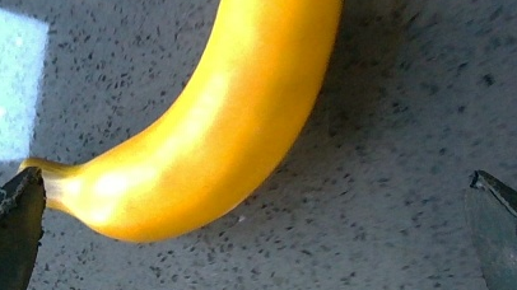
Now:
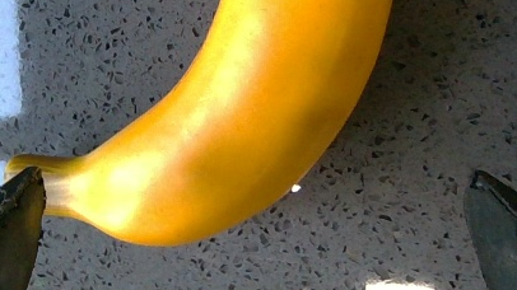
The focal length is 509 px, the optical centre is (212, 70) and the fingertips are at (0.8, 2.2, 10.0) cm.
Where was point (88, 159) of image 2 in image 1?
[84, 166]
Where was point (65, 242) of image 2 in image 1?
[53, 238]
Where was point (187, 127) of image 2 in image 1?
[167, 141]
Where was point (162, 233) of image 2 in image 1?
[137, 229]
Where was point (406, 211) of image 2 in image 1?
[324, 250]
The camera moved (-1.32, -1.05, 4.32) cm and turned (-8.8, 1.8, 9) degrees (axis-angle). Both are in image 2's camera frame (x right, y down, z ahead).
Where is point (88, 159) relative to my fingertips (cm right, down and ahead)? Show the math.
Match in image 1: (84, 166)
Lens distortion: small
Corrected for the turn = (84, 166) rotated by (8.8, -1.8, -9) degrees = (80, 107)
Shift in y = 107 - 159 = -52 px
Pixels from centre = 107 - 70 = 37 px
Depth = (focal length × move down - pixels from centre × move ahead) / shift = (509 × (-1.05) - 37 × 4.32) / (-52) = (-534.45 - 159.84) / (-52) = -694.29 / (-52) = 13.4 cm
Right of the camera = (x - centre x) × depth / focal length = (88 - 212) × 13.4 / 509 = -3.3 cm
Down from the camera = (y - centre y) × depth / focal length = (159 - 70) × 13.4 / 509 = 2.3 cm
Offset = (right, down, depth) - fingertips = (-3.3, 2.3, 13.4) - (0.8, 2.2, 10.0) = (-4.1, 0.1, 3.4) cm
Would the fingertips close on that exact spot? no
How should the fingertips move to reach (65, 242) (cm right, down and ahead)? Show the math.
Match in image 1: (53, 238)
Lens distortion: small
Corrected for the turn = (53, 238) rotated by (8.8, -1.8, -9) degrees = (64, 179)
Shift in y = 179 - 242 = -63 px
Pixels from centre = 179 - 70 = 109 px
Depth = (focal length × move down - pixels from centre × move ahead) / shift = (509 × (-1.05) - 109 × 4.32) / (-63) = (-534.45 - 470.88) / (-63) = -1005.33 / (-63) = 16.0 cm
Right of the camera = (x - centre x) × depth / focal length = (65 - 212) × 16.0 / 509 = -4.6 cm
Down from the camera = (y - centre y) × depth / focal length = (242 - 70) × 16.0 / 509 = 5.4 cm
Offset = (right, down, depth) - fingertips = (-4.6, 5.4, 16.0) - (0.8, 2.2, 10.0) = (-5.4, 3.2, 6.0) cm
Would the fingertips close on that exact spot? no
